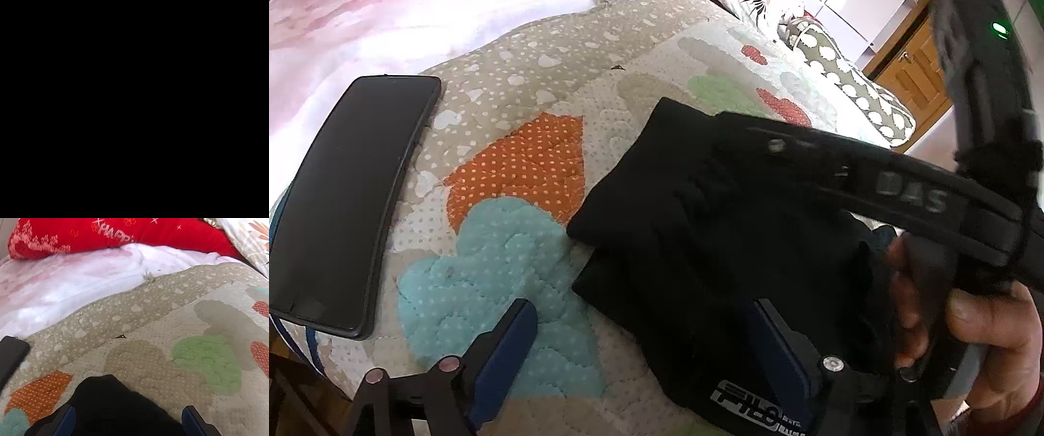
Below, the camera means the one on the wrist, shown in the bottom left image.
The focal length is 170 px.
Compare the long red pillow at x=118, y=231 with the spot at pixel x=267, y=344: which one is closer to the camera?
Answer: the spot at pixel x=267, y=344
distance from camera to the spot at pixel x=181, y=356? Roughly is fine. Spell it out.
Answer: one hundred ninety-five millimetres
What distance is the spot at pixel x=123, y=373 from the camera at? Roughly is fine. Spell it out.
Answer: one hundred eighty-one millimetres
